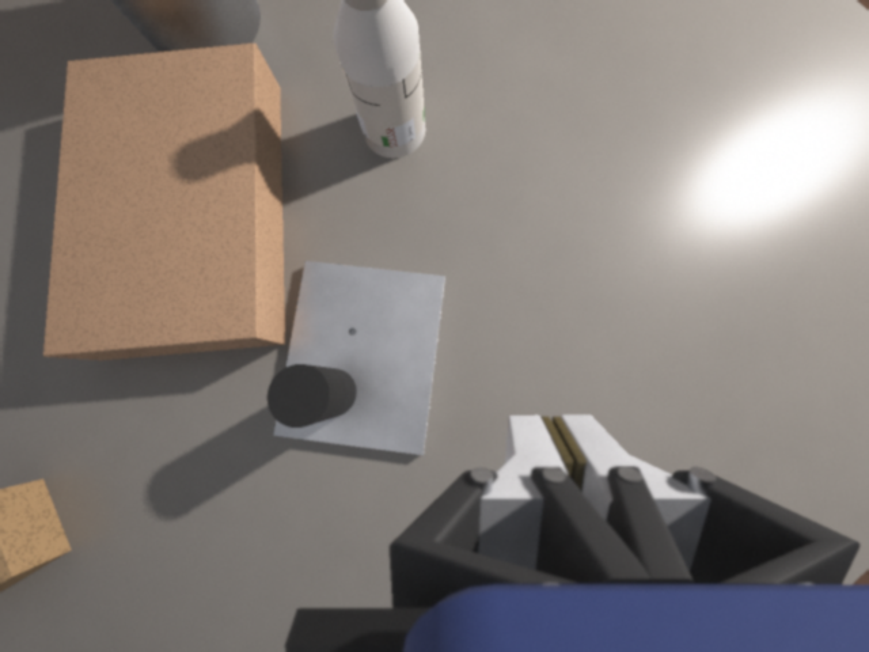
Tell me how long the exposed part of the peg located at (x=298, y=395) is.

approx. 2.6 inches

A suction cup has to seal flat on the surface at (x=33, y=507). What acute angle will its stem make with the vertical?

approx. 90°

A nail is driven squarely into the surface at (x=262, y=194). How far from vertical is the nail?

approx. 89°

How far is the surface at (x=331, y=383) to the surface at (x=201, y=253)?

approx. 5.6 inches

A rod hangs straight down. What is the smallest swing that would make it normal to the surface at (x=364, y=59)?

approx. 61°

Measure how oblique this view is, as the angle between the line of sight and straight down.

approx. 9°

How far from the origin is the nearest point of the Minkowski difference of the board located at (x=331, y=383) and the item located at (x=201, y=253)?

approx. 0.3 inches

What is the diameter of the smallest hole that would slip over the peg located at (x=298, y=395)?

approx. 1.5 inches

